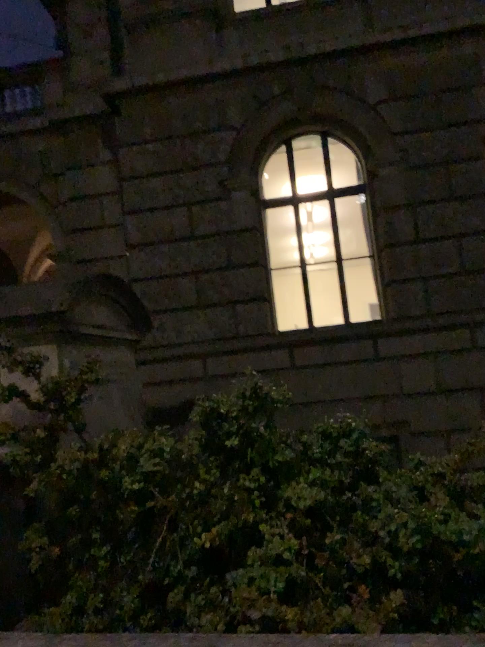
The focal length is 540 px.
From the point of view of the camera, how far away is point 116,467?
1.50m

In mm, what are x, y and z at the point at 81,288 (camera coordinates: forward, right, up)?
(4066, -1208, 213)

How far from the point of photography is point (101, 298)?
433 cm

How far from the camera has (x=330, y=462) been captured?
1771 mm

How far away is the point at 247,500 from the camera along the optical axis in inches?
61.2

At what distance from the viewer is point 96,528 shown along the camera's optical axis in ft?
6.97

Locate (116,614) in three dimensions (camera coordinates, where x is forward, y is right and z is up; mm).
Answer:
(1776, -411, -978)

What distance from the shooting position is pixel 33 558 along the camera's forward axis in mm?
2443

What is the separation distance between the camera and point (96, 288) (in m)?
4.27

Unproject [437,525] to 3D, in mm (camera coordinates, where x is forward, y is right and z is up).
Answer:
(1294, 468, -501)

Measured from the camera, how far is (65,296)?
12.5ft

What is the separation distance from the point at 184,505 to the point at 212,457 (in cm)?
17

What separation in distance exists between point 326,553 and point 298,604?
0.16 m

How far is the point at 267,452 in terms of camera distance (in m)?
1.62
